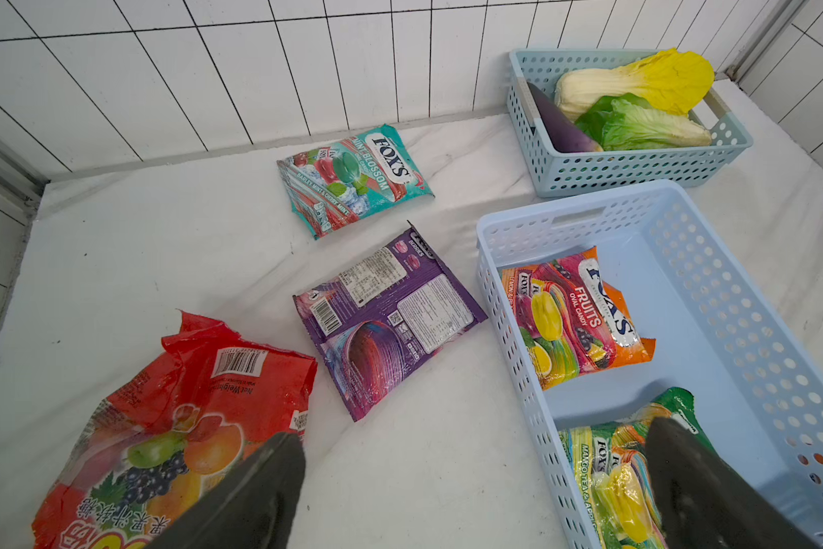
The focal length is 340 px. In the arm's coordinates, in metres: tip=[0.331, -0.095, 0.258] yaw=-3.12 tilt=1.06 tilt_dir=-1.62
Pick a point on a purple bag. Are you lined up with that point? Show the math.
Purple bag: pixel (382, 316)
Going straight down, the gripper lands at: (421, 475)
Gap right in the image ≈ -0.044 m
Gap up in the image ≈ 0.124 m
Image right, in the arm's axes = (cos(yaw), sin(yaw)) = (cos(-3.12), sin(-3.12)) = (-1.000, -0.022)
Image up, in the arm's axes = (-sin(yaw), cos(yaw)) = (0.022, -1.000)
Move = gap right × image right + gap up × image up = -0.044 × (-1.000, -0.022) + 0.124 × (0.022, -1.000) = (0.047, -0.123) m
Target = tip + move = (0.331, -0.095) + (0.047, -0.123) = (0.378, -0.218) m
Distance to move = √(0.047² + (-0.123)²) = 0.132 m
Lined up (within 0.02 m)? 0.132 ≥ 0.02, so no
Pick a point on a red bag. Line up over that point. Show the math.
Red bag: pixel (222, 392)
Going straight down, the gripper lands at: (421, 475)
Gap right in the image ≈ -0.158 m
Gap up in the image ≈ 0.050 m
Image right, in the arm's axes = (cos(yaw), sin(yaw)) = (cos(-3.12), sin(-3.12)) = (-1.000, -0.022)
Image up, in the arm's axes = (-sin(yaw), cos(yaw)) = (0.022, -1.000)
Move = gap right × image right + gap up × image up = -0.158 × (-1.000, -0.022) + 0.050 × (0.022, -1.000) = (0.159, -0.047) m
Target = tip + move = (0.331, -0.095) + (0.159, -0.047) = (0.490, -0.142) m
Distance to move = √(0.159² + (-0.047)²) = 0.166 m
Lined up already (within 0.02 m)? 0.166 ≥ 0.02, so no
